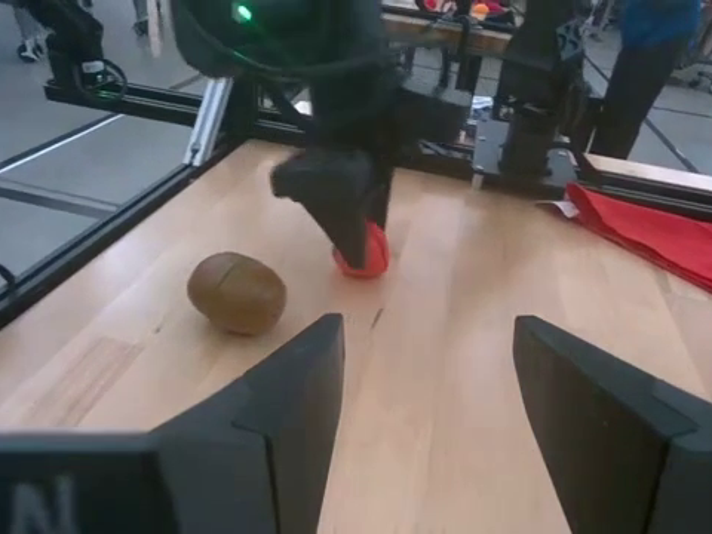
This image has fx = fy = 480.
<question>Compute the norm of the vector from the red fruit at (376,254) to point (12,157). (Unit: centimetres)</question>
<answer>256.5 centimeters.</answer>
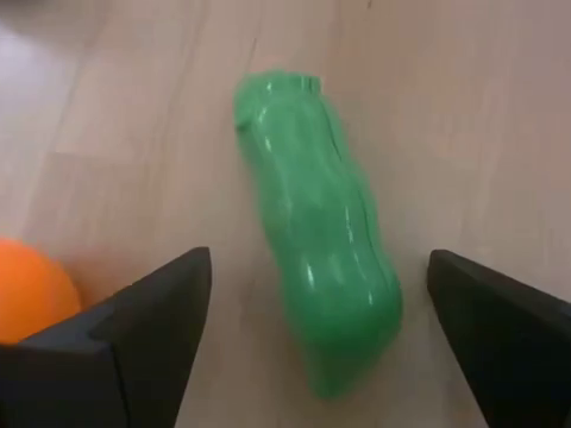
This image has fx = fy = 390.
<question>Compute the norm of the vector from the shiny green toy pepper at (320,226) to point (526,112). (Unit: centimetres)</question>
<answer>7.7 centimeters.</answer>
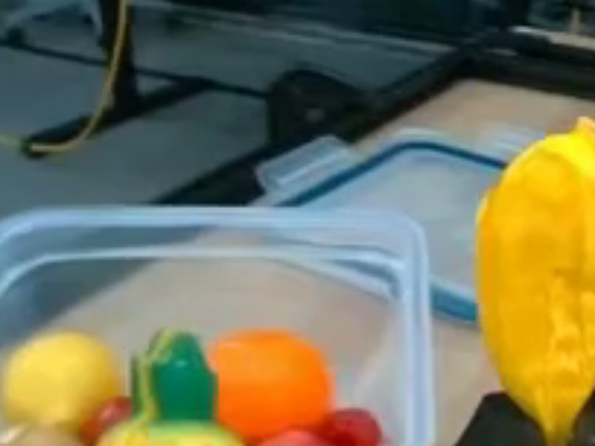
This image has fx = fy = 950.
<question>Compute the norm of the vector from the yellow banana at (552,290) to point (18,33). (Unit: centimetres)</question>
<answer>416.2 centimeters.</answer>
